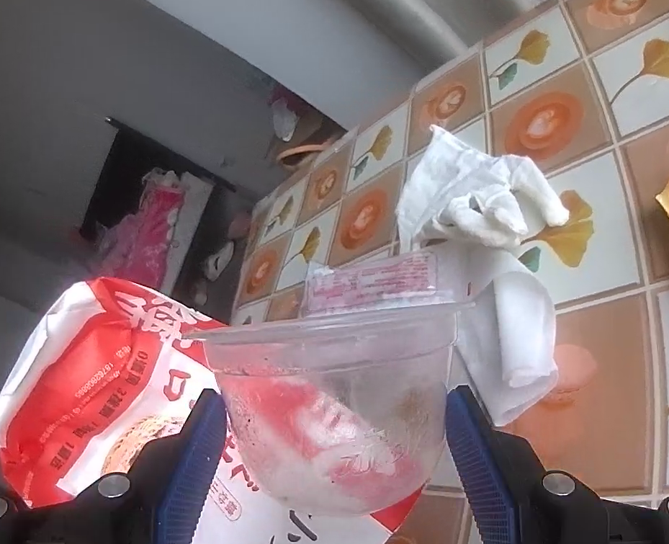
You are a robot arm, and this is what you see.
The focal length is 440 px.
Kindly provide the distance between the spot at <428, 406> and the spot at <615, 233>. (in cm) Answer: approx. 16.1 cm
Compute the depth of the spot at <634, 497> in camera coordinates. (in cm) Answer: approx. 13.4 cm
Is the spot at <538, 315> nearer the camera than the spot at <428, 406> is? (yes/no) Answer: no
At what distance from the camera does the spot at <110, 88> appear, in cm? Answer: approx. 183.0 cm
